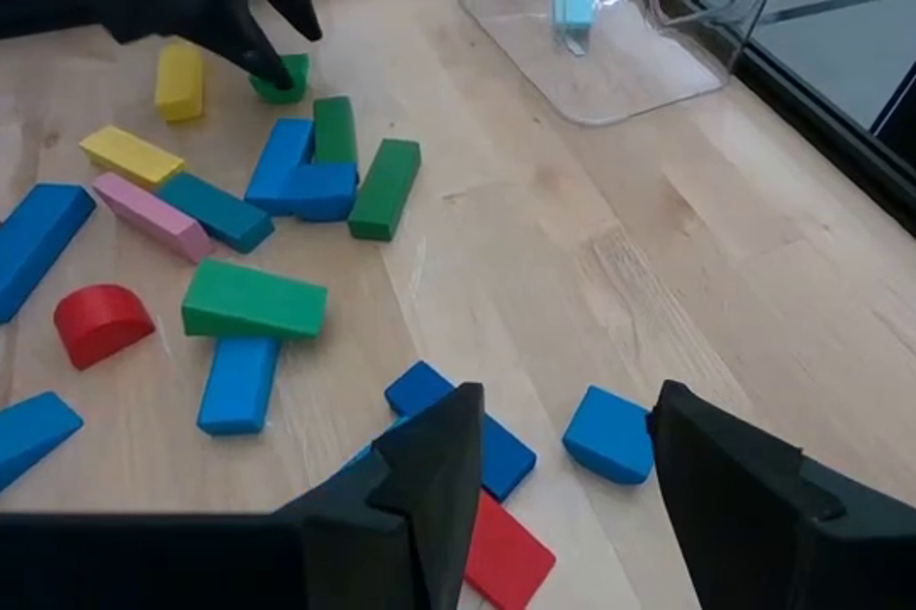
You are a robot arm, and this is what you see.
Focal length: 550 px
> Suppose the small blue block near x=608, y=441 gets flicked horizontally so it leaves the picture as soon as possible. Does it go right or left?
right
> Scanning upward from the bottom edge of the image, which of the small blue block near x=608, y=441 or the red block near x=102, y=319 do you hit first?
the small blue block
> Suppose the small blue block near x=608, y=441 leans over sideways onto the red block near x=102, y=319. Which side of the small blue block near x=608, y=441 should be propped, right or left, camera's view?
left
